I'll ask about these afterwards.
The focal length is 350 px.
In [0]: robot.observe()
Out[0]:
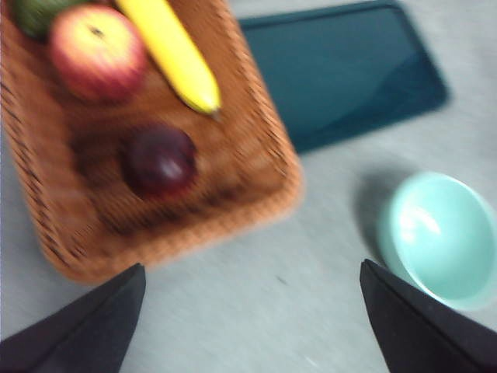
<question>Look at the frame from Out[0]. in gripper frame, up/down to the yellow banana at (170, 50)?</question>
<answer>up by 3 inches</answer>
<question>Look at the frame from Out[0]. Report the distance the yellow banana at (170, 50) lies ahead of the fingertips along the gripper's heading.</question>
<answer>about 9 inches</answer>
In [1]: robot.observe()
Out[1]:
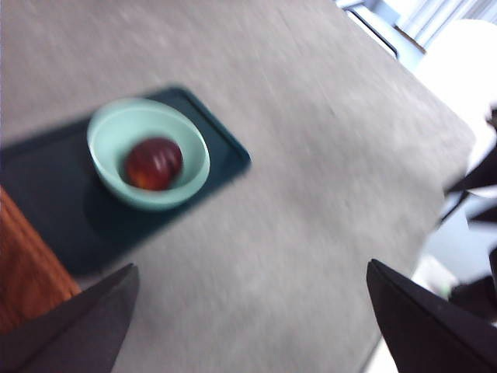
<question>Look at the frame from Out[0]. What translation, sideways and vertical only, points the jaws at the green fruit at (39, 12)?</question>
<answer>left by 7 inches, up by 4 inches</answer>
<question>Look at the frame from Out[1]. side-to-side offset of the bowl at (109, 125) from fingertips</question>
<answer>left by 6 inches</answer>
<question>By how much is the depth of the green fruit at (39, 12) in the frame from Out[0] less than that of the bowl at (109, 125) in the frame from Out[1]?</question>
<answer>4 inches</answer>
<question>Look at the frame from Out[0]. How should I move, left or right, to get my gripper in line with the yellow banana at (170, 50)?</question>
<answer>left</answer>
